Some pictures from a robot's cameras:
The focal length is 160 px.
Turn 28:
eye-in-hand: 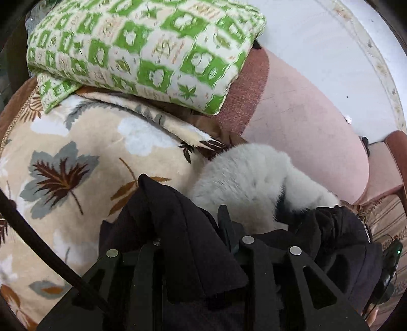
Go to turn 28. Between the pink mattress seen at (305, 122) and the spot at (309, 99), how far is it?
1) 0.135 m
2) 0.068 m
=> 2
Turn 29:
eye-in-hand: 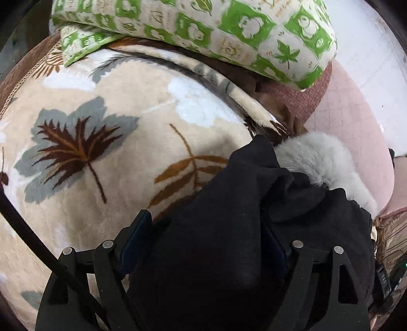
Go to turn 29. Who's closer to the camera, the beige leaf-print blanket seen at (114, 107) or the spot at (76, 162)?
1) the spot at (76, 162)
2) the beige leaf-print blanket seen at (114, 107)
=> 1
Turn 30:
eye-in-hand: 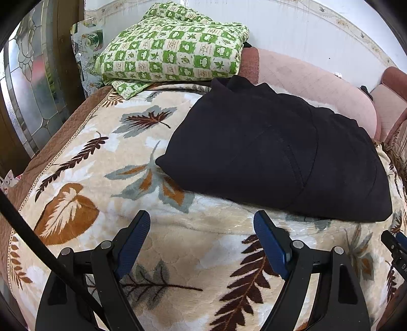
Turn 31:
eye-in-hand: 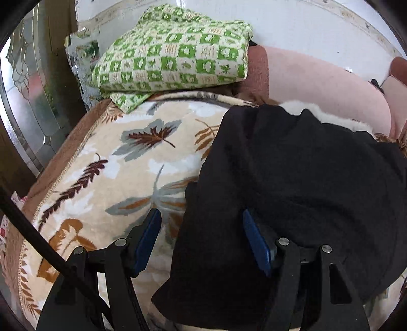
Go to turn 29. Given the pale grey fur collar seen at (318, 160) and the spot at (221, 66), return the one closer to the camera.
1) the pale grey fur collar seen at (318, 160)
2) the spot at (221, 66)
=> 1
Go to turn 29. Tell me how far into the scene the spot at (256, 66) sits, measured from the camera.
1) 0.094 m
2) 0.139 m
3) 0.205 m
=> 2
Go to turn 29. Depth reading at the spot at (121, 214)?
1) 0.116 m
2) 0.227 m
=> 1
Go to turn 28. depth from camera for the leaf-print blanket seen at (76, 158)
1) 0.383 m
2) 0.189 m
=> 2
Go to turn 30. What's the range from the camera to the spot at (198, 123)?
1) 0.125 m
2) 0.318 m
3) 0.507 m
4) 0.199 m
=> 4
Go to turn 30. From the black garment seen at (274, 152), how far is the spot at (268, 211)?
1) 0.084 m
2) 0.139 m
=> 1
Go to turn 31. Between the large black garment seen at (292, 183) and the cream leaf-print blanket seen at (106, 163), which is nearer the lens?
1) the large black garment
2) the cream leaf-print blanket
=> 1
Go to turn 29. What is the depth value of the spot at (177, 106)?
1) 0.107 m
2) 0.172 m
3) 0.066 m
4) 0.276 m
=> 2
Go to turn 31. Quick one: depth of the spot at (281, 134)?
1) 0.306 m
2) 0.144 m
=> 2
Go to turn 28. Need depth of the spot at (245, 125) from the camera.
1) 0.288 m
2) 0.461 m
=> 1
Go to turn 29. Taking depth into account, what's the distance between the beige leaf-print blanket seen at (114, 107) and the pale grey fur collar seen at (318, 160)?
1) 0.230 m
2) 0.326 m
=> 1
